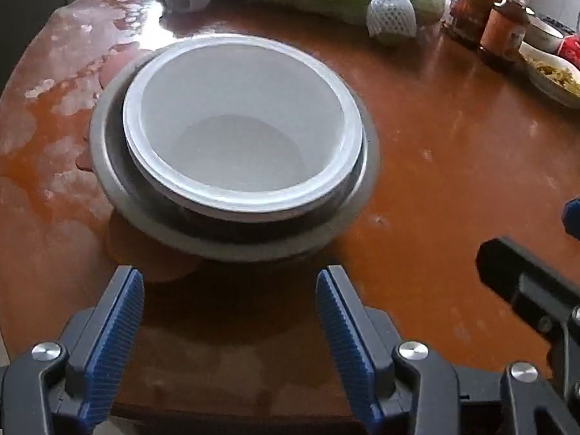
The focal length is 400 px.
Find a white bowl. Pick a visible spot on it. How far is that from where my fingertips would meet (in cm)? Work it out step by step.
Where the fingertips would meet: pixel (233, 275), depth ≈ 13.1 cm
White bowl: pixel (241, 124), depth ≈ 22.7 cm
Forward = object depth − fingertip depth = 22.7 − 13.1 = 9.6 cm
Right of the fingertips ≈ 0.5 cm
Down from the fingertips ≈ -6.2 cm
Straight-line distance = √(forward² + right² + down²) = √(9.6² + 0.5² + (-6.2)²) = 11.4 cm
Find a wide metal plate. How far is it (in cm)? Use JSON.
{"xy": [231, 243], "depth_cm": 15.5}
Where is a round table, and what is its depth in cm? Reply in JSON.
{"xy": [462, 172], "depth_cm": 28.3}
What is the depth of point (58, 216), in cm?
21.7
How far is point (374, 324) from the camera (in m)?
0.087
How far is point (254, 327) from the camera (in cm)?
18.2
